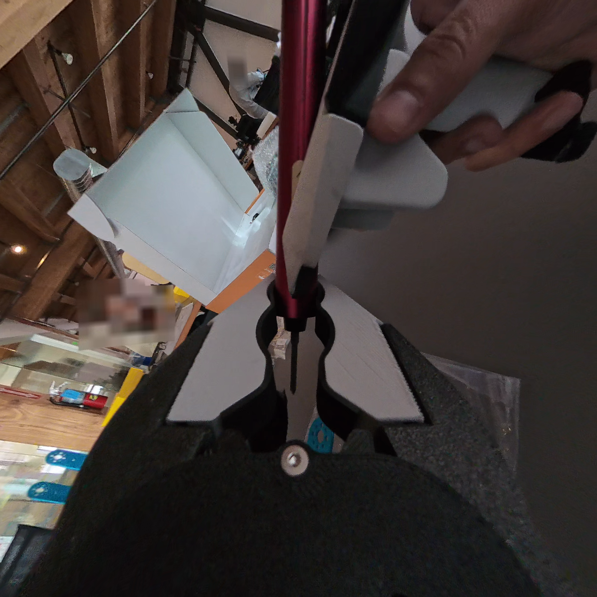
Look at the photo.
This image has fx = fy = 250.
**Question:** how far away is the spot at pixel x=7, y=79 from the camera in this shot
**Answer:** approximately 3.029 metres

**Question:** Please estimate how far the spot at pixel x=551, y=370 lies from the red screwdriver at x=290, y=161.
**Answer:** approximately 0.175 metres

**Question:** nearer the camera? the spot at pixel x=235, y=219 or the red screwdriver at x=290, y=161
**Answer:** the red screwdriver at x=290, y=161

